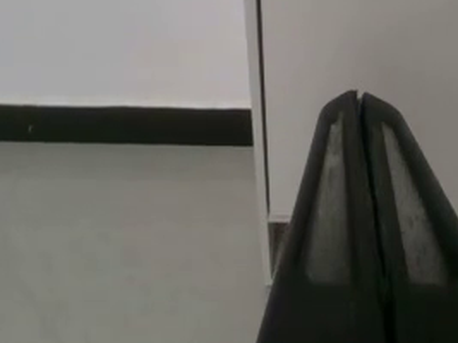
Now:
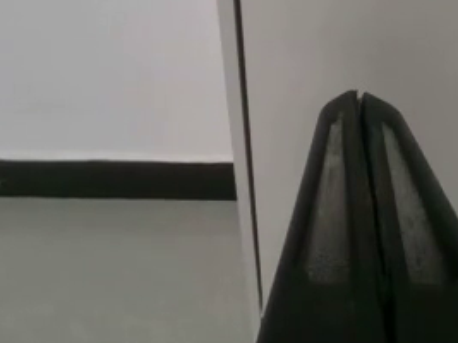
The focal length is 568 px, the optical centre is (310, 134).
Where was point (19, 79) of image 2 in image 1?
[54, 28]
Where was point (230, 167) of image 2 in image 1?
[246, 115]
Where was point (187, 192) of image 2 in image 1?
[201, 136]
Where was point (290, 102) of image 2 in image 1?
[300, 7]
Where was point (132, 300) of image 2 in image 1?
[154, 225]
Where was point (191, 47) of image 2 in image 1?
out of view
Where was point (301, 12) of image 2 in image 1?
out of view
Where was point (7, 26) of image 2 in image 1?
out of view
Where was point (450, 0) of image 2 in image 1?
out of view
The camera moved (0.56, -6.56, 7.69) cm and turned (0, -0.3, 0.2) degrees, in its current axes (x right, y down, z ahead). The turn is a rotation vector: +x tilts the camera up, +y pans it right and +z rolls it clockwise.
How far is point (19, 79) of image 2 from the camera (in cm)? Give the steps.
Match in image 1: (54, 28)
Lens distortion: small
Without the rotation = (54, 28) rotated by (0, 0.3, -0.2) degrees = (57, 29)
Parallax in y = 29 - 79 = -50 px
Pixels from centre = 29 - 134 = -105 px
Depth = (focal length * move down - pixels from centre * move ahead) / parallax = (568 * (-6.56) - (-105) * 7.69) / (-50) = (-3726.08 - (-807.45)) / (-50) = -2918.63 / (-50) = 58.4 cm
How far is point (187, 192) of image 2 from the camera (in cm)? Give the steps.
Match in image 1: (201, 136)
Lens distortion: small
Without the rotation = (201, 136) rotated by (0, 0.3, -0.2) degrees = (204, 136)
Parallax in y = 136 - 192 = -56 px
Pixels from centre = 136 - 134 = 2 px
Depth = (focal length * move down - pixels from centre * move ahead) / parallax = (568 * (-6.56) - 2 * 7.69) / (-56) = (-3726.08 - 15.38) / (-56) = -3741.46 / (-56) = 66.8 cm
